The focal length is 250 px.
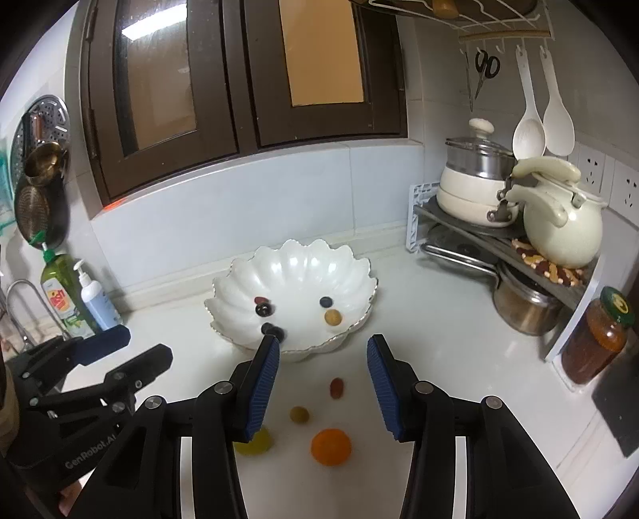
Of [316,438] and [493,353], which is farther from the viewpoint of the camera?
[493,353]

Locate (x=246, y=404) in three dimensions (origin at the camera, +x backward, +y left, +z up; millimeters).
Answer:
(-72, 26, -44)

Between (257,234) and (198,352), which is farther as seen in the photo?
(257,234)

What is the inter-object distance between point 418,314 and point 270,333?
0.25 m

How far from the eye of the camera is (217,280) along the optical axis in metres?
0.42

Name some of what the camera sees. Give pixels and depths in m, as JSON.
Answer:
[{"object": "orange fruit", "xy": [330, 441], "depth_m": 0.218}]

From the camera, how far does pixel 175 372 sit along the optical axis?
33.9 centimetres

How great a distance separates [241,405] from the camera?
71mm

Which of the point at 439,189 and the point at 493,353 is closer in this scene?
the point at 493,353

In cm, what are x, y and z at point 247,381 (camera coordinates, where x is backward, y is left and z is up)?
(-8.3, 2.8, -4.0)

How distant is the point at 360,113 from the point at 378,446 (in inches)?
24.24

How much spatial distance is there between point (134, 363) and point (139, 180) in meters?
0.50

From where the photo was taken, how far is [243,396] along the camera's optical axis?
75mm

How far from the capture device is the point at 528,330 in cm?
30.9

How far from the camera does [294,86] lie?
1.346 ft

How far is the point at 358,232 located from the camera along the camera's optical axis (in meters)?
0.56

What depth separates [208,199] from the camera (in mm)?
429

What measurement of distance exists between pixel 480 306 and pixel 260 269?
44.2 cm
